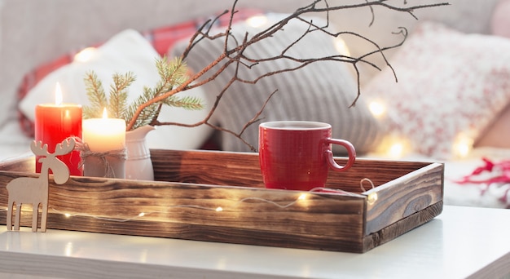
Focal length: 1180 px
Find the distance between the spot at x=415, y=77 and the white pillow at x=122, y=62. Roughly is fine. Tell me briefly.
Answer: Just about 0.6m.
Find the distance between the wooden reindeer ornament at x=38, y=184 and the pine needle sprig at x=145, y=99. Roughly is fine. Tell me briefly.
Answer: Just about 0.2m.
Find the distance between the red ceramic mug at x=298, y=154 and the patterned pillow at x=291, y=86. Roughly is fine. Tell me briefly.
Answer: Just about 0.8m.
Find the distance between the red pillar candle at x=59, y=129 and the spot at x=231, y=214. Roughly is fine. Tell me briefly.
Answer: Just about 0.3m.
